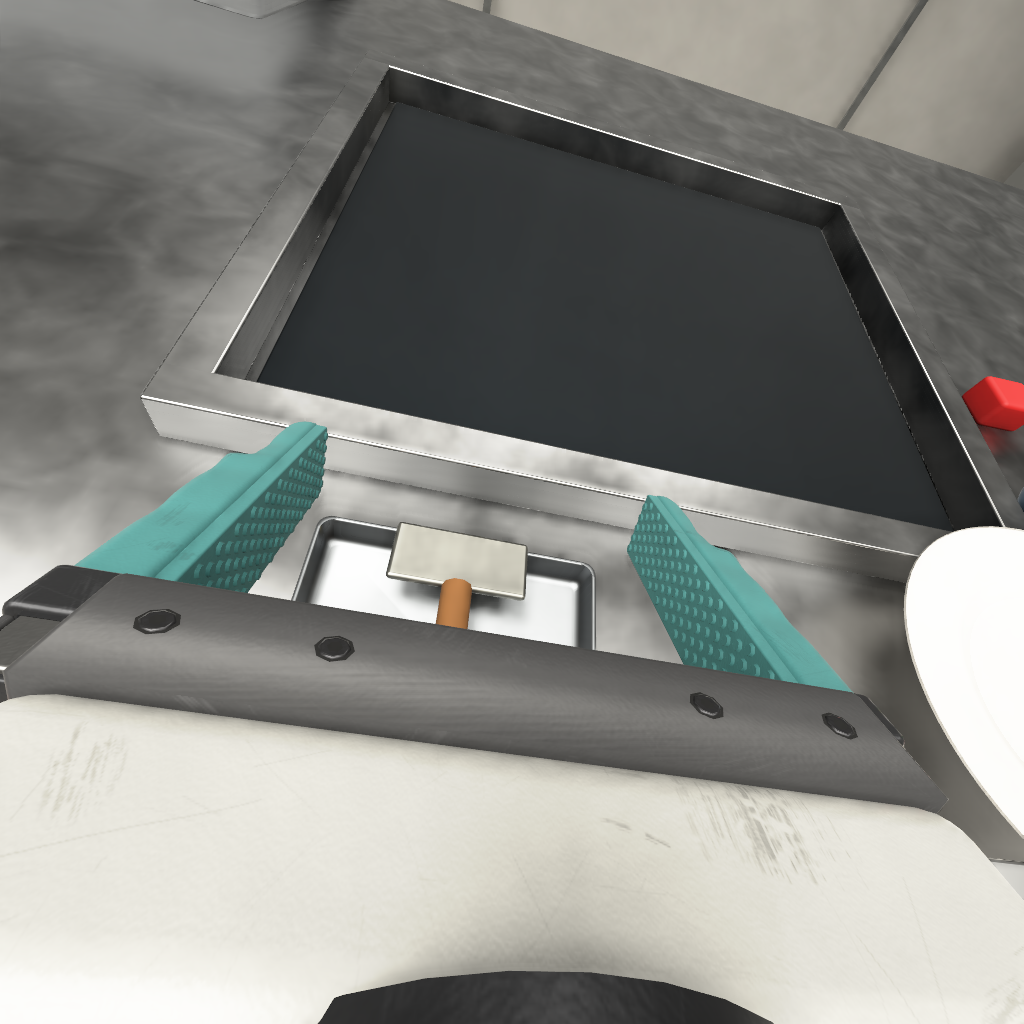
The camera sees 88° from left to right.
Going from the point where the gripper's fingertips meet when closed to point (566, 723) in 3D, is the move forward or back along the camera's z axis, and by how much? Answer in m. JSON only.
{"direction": "back", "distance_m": 0.121}

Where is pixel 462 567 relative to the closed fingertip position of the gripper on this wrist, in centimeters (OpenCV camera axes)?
(-1.8, 3.7, 10.0)

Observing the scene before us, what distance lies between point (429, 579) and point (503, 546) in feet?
0.156

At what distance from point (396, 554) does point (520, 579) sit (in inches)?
2.68

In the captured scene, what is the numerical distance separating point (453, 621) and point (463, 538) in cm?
5.6

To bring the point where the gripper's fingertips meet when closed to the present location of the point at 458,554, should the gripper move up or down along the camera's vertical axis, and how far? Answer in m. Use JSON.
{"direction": "down", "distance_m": 0.030}

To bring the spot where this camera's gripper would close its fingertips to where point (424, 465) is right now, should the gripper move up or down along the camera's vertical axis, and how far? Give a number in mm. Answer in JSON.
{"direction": "up", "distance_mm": 22}

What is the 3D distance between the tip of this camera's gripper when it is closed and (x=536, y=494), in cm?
15.4

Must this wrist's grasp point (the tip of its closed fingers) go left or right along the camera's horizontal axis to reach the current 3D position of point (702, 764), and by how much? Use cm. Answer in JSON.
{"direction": "right", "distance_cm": 3.1}

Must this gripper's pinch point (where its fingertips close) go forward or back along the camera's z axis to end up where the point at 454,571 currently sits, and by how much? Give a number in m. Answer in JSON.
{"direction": "forward", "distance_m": 0.098}

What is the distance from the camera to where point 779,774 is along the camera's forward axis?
6.5cm

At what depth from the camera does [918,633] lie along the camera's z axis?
32.2 centimetres

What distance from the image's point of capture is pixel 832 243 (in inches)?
26.06

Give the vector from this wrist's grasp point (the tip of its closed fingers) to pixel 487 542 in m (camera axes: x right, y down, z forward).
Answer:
(-0.005, 0.024, 0.114)

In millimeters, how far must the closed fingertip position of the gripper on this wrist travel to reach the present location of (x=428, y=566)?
108

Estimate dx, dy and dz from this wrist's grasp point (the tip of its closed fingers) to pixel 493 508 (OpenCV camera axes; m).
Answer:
(-0.003, 0.004, 0.162)

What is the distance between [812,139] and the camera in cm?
87.1

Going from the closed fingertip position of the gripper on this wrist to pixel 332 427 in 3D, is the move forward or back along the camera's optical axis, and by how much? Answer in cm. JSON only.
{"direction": "forward", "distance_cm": 12.5}

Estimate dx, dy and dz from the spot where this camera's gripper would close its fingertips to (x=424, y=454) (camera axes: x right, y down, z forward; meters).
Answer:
(-0.043, -0.027, 0.129)

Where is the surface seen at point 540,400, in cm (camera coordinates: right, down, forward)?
(2.1, -8.4, 39.9)
